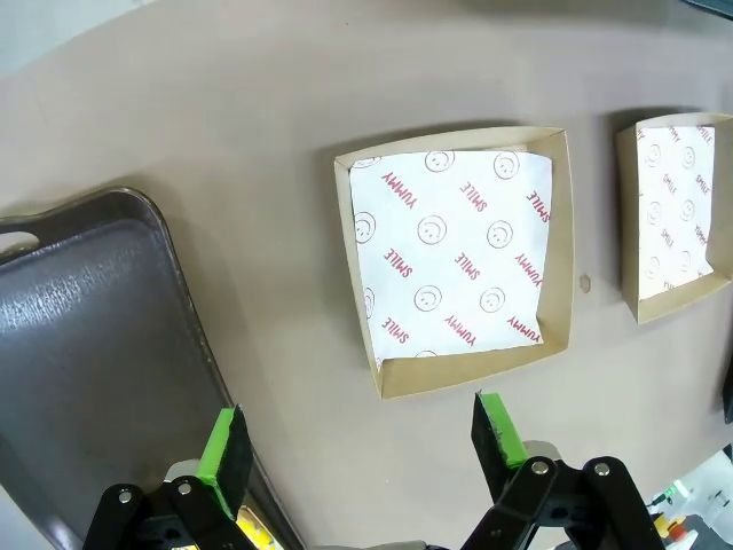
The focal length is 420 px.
<question>Which is closer: the point at (474, 85), the point at (404, 461)? Answer in a sentence.</question>
<answer>The point at (474, 85) sits closer.</answer>
<question>Which is closer: the point at (186, 152), the point at (163, 426)? Answer in a sentence.</question>
<answer>The point at (186, 152) sits closer.</answer>
<question>Which is closer: the point at (679, 228), the point at (534, 20)? Answer in a sentence.</question>
<answer>The point at (534, 20) sits closer.</answer>
<question>What distance is the point at (272, 252) from the camera at (centimeters)? Tell me briefly.</question>
<answer>Close to 23.8 centimeters.</answer>
<question>If you measured straight from the point at (272, 252) to the point at (534, 20) with a ruler, what would you get (centimeters)? Answer in a sentence.</question>
<answer>I get 22.0 centimeters.</answer>
